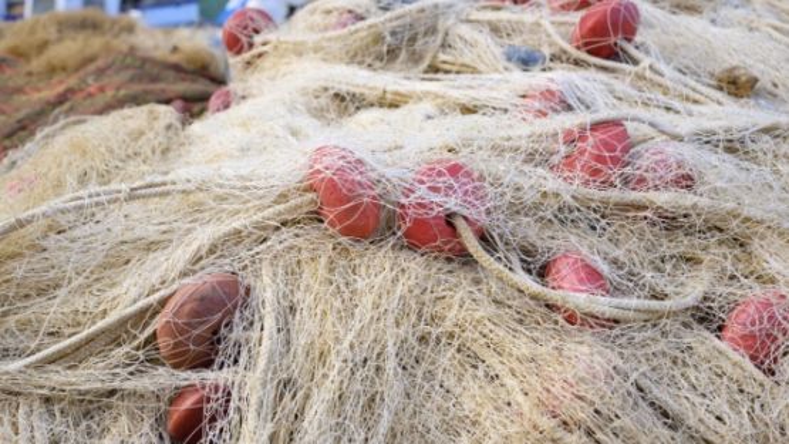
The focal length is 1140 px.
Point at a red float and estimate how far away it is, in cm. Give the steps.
Location: (196, 319)
Endpoints: (168, 363), (228, 273)
Size in the image = sqrt((228 - 168)**2 + (363 - 273)**2) = 108 px
Real size ~ 10.5 cm
Depth = focal length * real size / size in the image = 1140 * 10.5 / 108 = 110.8 cm
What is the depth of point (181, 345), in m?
1.110
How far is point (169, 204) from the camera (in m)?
1.269
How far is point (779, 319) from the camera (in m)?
1.112
